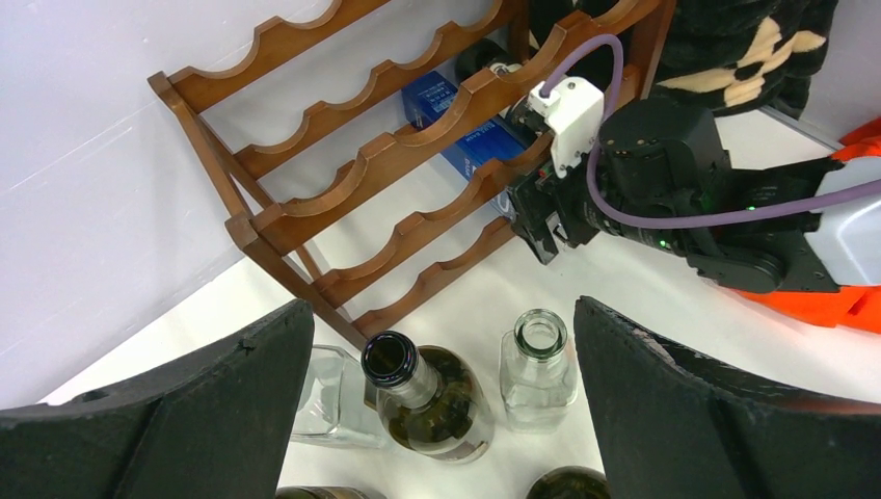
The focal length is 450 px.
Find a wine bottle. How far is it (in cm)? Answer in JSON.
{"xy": [432, 408], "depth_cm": 28.8}
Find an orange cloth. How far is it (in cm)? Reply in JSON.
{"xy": [849, 307], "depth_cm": 42.7}
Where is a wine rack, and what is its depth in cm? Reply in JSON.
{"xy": [270, 233], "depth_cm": 31.6}
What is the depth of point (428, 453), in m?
0.310
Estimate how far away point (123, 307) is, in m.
0.570
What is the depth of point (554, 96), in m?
0.359
